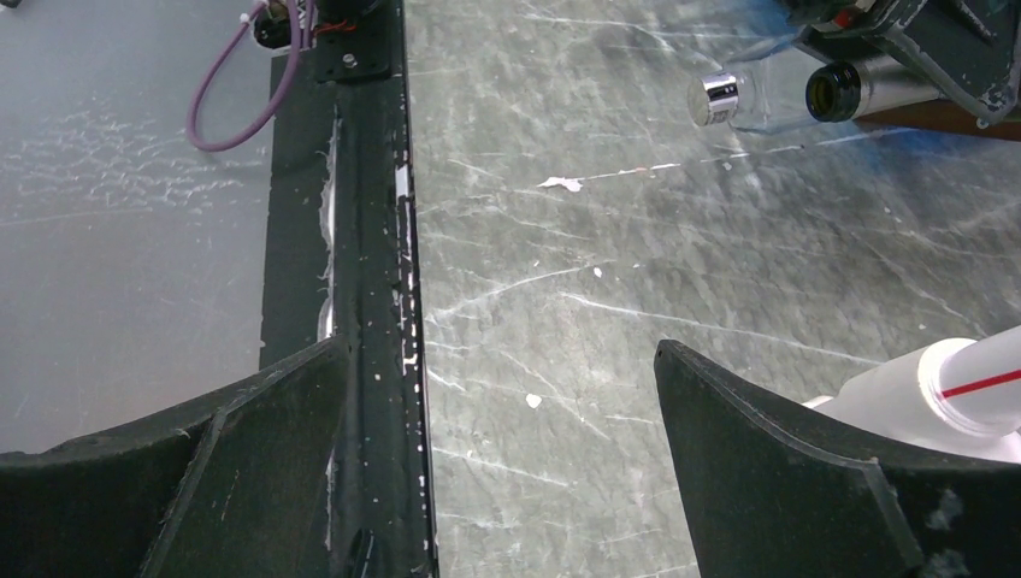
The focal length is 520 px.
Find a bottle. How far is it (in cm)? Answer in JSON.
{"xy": [749, 95], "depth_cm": 34.7}
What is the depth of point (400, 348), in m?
0.377
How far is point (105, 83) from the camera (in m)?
0.504
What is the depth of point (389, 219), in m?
0.422
